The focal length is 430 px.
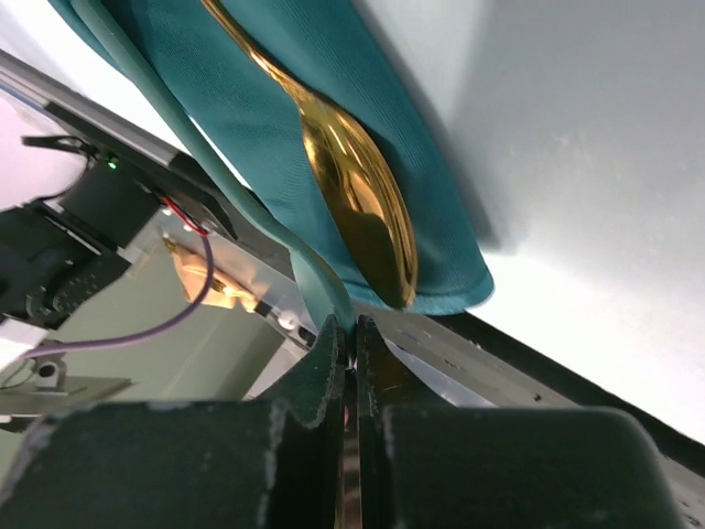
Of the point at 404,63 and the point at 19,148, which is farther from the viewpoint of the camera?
the point at 19,148

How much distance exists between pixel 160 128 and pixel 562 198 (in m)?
0.24

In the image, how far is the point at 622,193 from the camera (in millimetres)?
95

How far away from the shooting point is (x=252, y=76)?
127mm

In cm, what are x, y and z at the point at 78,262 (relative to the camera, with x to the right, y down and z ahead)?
(-21.4, -0.4, 32.8)

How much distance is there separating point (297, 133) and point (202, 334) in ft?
5.55

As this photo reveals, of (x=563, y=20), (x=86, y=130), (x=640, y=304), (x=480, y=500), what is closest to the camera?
(x=480, y=500)

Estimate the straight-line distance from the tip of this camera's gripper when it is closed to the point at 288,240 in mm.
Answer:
35

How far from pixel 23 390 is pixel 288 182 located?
0.90 metres

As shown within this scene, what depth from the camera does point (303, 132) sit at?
12.6cm

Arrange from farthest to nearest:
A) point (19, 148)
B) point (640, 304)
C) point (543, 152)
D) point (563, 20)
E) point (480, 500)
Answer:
point (19, 148)
point (640, 304)
point (543, 152)
point (563, 20)
point (480, 500)

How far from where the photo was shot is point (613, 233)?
0.11 m

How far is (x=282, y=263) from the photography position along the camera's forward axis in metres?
0.37

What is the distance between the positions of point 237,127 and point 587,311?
13.8 cm

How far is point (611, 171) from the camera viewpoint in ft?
0.30

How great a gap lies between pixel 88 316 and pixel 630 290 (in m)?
1.45

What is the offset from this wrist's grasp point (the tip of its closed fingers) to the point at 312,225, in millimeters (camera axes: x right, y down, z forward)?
(-17, -33, 20)

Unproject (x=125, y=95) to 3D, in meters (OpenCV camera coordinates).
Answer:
(-0.133, -0.098, 0.243)

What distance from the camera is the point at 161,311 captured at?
1.49 metres

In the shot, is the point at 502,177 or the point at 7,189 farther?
the point at 7,189

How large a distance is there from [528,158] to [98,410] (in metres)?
0.10

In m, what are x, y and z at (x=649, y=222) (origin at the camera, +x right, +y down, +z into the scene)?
(0.067, -0.010, 0.098)

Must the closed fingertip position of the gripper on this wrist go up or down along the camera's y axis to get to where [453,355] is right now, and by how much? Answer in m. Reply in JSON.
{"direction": "down", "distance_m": 0.044}

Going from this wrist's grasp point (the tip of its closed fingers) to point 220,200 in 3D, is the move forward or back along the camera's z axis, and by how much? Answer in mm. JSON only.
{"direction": "forward", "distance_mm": 173}

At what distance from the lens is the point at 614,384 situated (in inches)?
7.43

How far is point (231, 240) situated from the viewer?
1.372ft
